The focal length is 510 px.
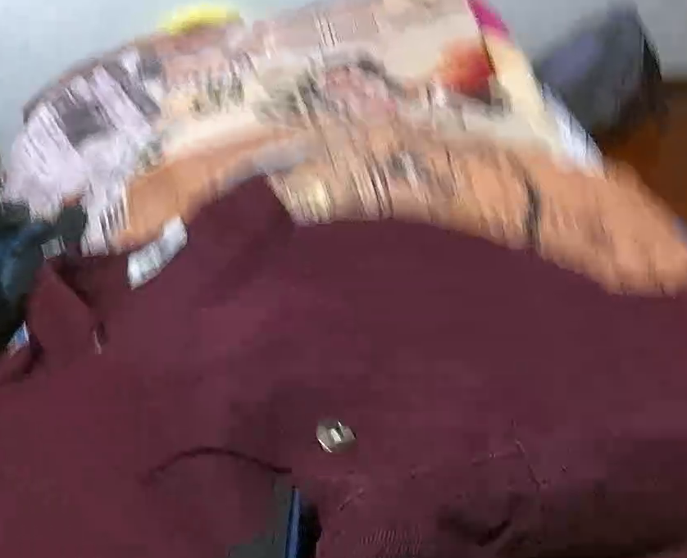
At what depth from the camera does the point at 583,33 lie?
1.21m

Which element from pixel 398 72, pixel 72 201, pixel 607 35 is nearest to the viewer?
pixel 72 201

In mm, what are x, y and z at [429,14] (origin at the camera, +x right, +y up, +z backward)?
(130, 404, -680)

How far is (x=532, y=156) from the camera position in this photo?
1.080 feet

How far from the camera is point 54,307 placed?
291mm

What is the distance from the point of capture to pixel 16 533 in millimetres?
164

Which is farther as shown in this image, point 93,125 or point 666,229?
point 93,125

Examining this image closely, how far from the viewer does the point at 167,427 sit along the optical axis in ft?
0.57

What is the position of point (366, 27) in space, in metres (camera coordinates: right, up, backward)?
(0.037, 0.375, -0.682)

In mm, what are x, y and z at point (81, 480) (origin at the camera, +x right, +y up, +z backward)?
(-106, -78, -172)

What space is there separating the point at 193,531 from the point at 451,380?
10.0 centimetres

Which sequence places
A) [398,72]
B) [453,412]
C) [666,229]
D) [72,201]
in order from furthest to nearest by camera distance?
[398,72] > [72,201] > [666,229] > [453,412]

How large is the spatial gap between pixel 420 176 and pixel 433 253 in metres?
0.08

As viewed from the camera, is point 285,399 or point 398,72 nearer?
point 285,399

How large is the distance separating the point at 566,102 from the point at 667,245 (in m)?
1.18

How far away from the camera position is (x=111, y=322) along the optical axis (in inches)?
10.78

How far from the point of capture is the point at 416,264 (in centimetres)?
23.3

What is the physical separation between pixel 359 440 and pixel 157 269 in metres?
0.20

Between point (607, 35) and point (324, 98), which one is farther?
point (607, 35)

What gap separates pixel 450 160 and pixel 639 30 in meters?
1.26

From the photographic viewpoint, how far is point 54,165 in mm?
612

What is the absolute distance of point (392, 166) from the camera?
1.009 feet

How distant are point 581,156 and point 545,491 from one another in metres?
0.61
